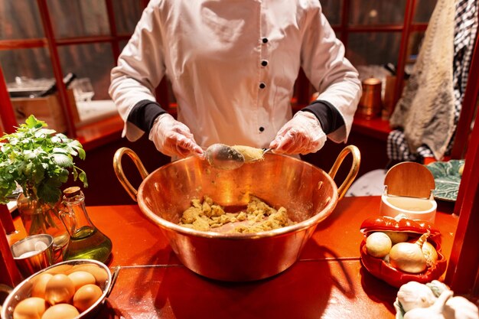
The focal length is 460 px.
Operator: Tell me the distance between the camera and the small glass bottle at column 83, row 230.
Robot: 86.6cm
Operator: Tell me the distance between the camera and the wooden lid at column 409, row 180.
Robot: 98.4cm
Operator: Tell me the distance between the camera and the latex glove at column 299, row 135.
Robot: 97.4cm
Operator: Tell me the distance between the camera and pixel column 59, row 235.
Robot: 90.0cm
